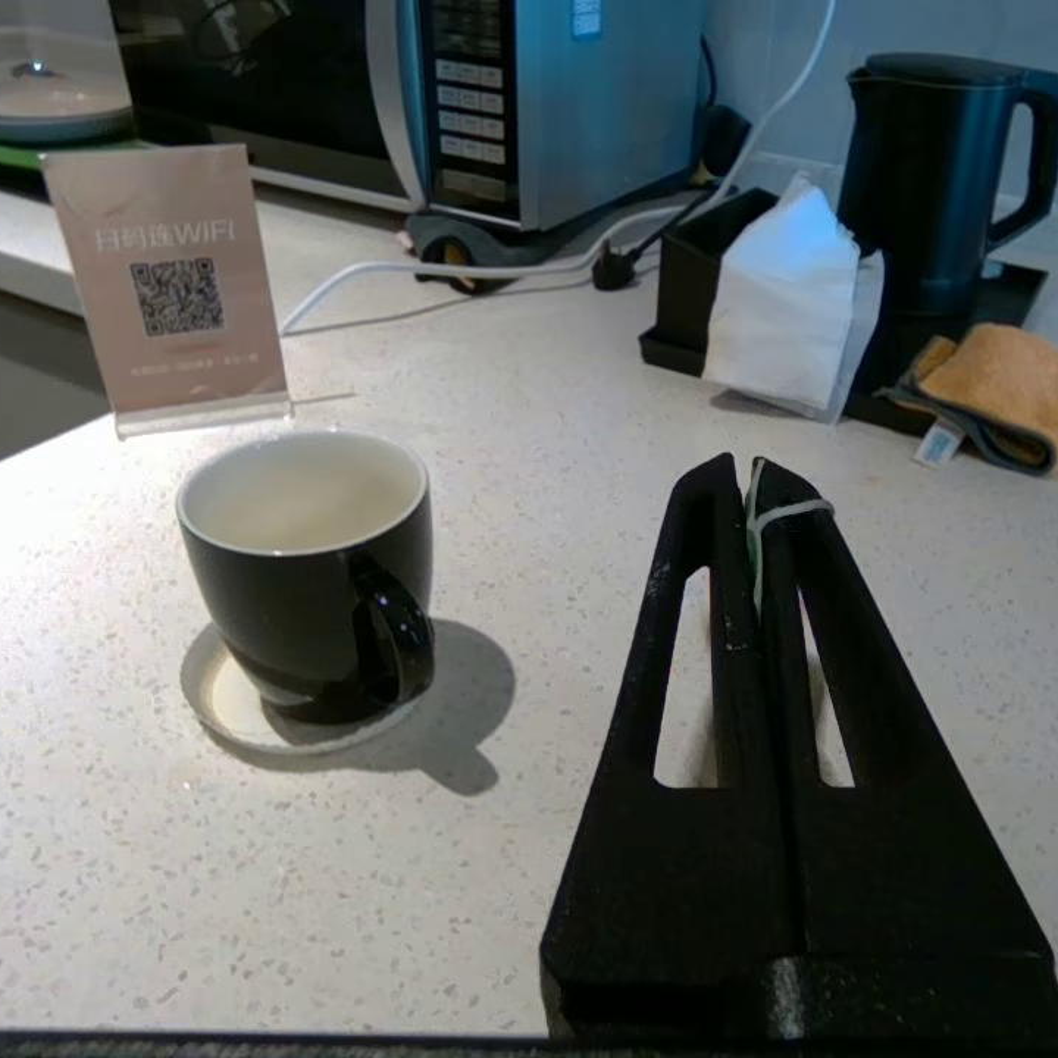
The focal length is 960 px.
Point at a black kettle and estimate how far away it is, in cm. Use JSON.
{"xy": [936, 100], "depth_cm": 69.0}
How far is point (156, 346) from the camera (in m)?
0.554
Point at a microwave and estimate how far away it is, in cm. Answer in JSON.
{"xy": [500, 112], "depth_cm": 76.1}
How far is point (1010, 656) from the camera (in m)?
0.450
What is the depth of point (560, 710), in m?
0.403
